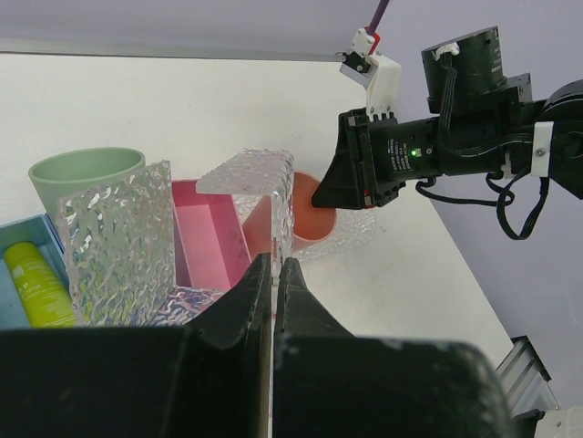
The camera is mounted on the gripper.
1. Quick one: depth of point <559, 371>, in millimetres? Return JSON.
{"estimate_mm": 689}
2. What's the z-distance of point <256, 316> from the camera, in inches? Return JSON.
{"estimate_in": 3.3}
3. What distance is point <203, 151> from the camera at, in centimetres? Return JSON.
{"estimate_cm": 52.2}
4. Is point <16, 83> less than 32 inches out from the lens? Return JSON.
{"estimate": true}
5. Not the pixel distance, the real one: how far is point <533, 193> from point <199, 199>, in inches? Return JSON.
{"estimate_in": 23.2}
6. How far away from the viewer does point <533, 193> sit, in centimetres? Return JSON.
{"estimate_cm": 64.3}
